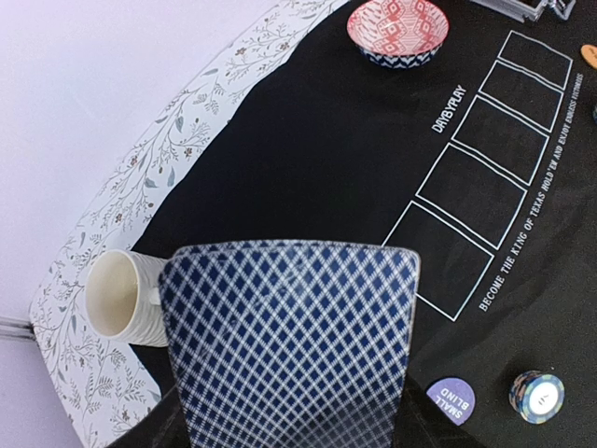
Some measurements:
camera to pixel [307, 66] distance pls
0.383 m.
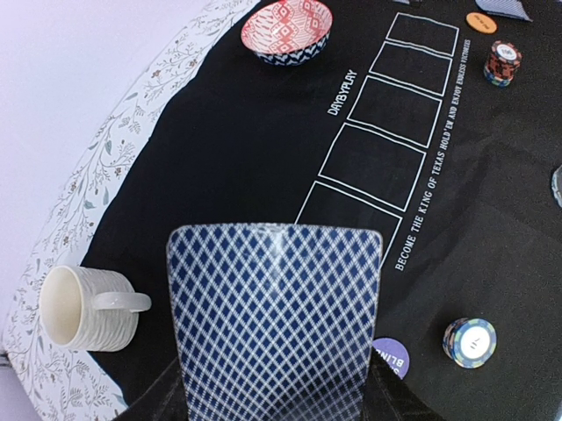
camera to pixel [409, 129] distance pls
0.298 m.
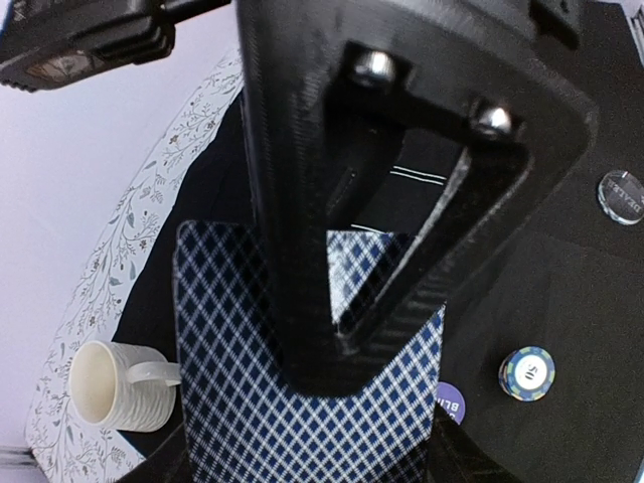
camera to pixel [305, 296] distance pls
0.057 m.
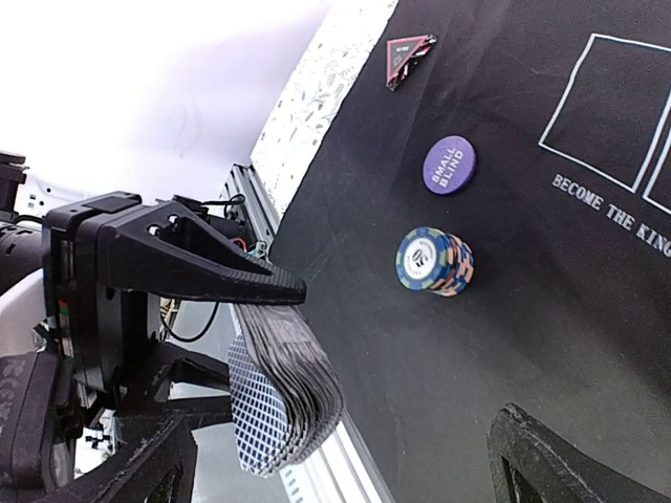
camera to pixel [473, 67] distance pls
0.250 m.
